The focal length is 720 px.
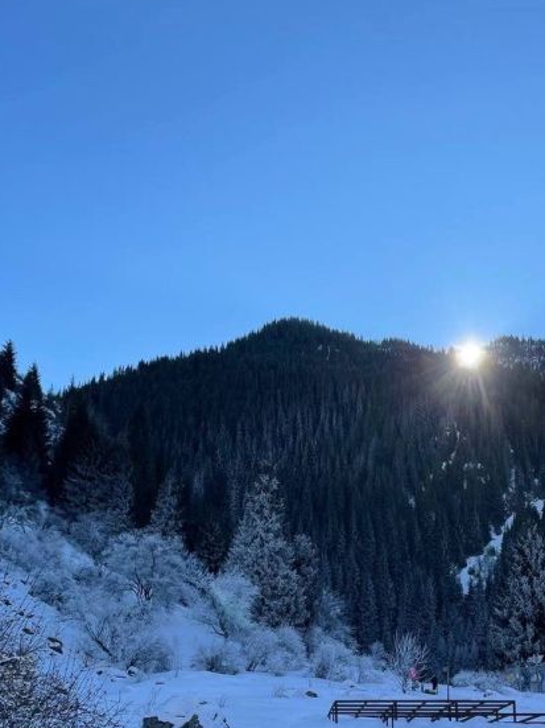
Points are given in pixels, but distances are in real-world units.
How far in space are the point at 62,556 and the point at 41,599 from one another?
7362 mm

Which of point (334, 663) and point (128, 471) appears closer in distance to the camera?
point (334, 663)

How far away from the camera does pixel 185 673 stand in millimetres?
31631

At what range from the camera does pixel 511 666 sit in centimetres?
4720

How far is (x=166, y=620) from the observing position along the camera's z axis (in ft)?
139

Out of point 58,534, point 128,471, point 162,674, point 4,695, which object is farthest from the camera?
point 128,471

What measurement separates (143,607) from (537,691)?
25632 millimetres

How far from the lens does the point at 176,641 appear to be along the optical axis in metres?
39.1

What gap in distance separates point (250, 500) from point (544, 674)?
2505cm

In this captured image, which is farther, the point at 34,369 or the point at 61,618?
the point at 34,369

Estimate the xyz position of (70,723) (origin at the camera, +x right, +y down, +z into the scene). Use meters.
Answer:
(-1.58, 2.79, 5.42)

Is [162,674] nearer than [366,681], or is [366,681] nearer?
[162,674]

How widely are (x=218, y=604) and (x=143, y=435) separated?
37651 mm

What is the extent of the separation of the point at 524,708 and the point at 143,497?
141 feet

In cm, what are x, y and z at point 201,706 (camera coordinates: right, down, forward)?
(-169, 794, 1602)

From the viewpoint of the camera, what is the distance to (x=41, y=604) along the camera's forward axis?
3392 cm

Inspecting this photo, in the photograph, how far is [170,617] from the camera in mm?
43418

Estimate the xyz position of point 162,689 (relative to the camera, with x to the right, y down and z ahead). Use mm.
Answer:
(-3837, 11244, 24049)

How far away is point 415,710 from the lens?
24.6 metres

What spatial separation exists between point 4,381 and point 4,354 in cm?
259

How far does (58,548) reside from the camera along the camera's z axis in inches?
1742

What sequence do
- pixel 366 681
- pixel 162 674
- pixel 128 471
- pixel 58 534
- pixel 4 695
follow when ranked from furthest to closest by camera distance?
pixel 128 471 > pixel 58 534 > pixel 366 681 > pixel 162 674 > pixel 4 695

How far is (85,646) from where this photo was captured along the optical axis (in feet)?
100
